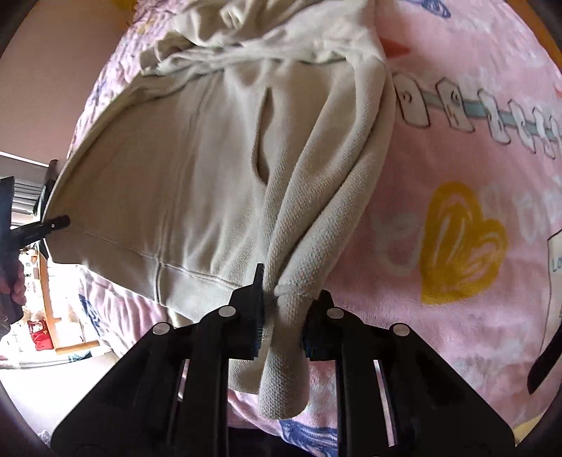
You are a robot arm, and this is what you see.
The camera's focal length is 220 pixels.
[INFO] the point at (x=310, y=77) distance from lens: 22.2 cm
[INFO] the point at (x=246, y=75) or the point at (x=449, y=324) in front: the point at (x=449, y=324)
[INFO] the point at (x=316, y=271) observed depth: 10.0 cm
[INFO] camera range to the point at (x=452, y=129): 17.6 cm
[INFO] est. distance the point at (x=236, y=242) to the point at (x=246, y=75): 23.4 cm
[INFO] depth excess of the point at (x=236, y=242) over the point at (x=361, y=280): 2.8 cm
[INFO] the point at (x=361, y=280) to the point at (x=449, y=324) dist: 10.9 cm
